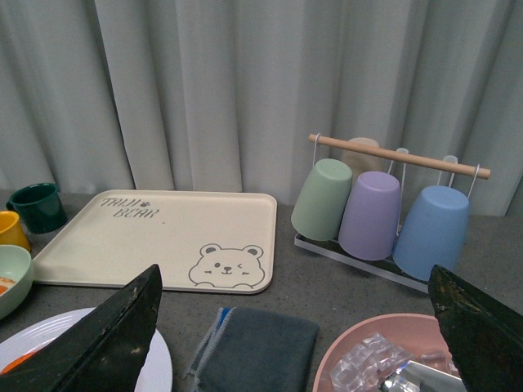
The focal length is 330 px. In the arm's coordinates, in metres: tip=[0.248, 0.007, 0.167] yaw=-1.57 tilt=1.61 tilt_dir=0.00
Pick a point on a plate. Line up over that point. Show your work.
Plate: pixel (155, 377)
Where the gripper would land: below the picture
Error right in the picture ≈ -0.130 m
Error up in the picture ≈ 0.139 m
Picture right, in the arm's axes = (cos(yaw), sin(yaw)) = (cos(-1.57), sin(-1.57)) = (0.001, -1.000)
Picture up, in the arm's axes = (-sin(yaw), cos(yaw)) = (1.000, 0.001)
Move = error right × picture right + error up × picture up = -0.130 × (0.001, -1.000) + 0.139 × (1.000, 0.001) = (0.139, 0.130) m
New position = tip + move = (0.248, 0.007) + (0.139, 0.130) = (0.387, 0.137) m
Distance to move = √(0.139² + 0.130²) = 0.190 m
Lined up already (within 0.02 m)? 0.190 ≥ 0.02, so no
